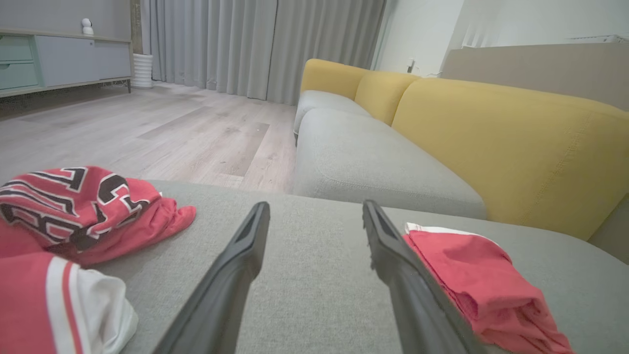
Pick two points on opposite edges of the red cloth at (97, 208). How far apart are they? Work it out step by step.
True size ~ 9.4 cm
Endpoints: (97, 167), (97, 262)
Size in pixels = 262 - 167 = 95 px
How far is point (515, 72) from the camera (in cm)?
110.3
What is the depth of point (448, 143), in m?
1.020
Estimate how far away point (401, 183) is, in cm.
68.4
